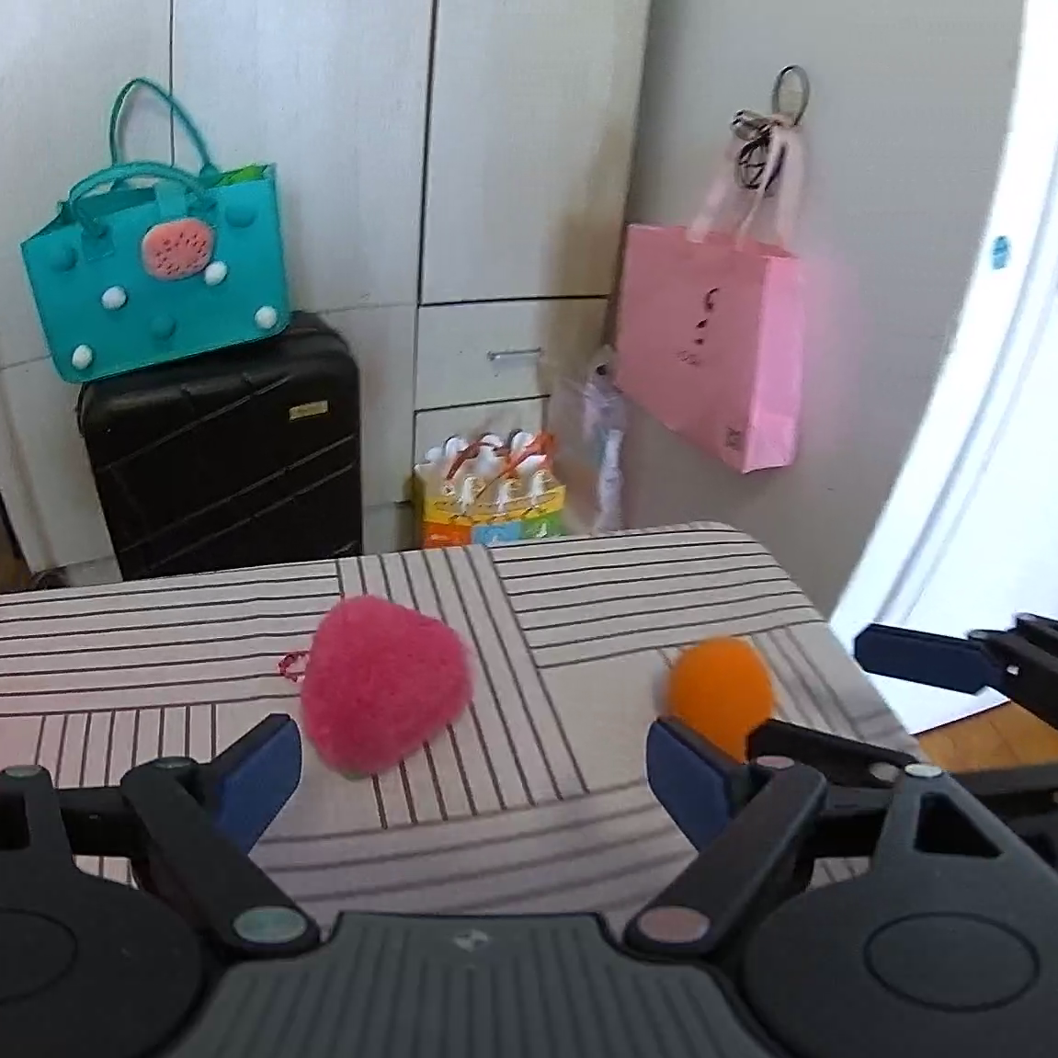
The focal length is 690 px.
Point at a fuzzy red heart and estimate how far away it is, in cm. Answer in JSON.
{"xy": [389, 678], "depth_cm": 22.3}
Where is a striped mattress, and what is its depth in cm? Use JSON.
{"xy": [527, 806], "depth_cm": 22.6}
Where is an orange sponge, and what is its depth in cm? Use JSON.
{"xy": [721, 690], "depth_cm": 23.2}
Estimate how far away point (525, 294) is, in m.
1.063
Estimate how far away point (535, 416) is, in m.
1.228
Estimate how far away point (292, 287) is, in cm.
91.8
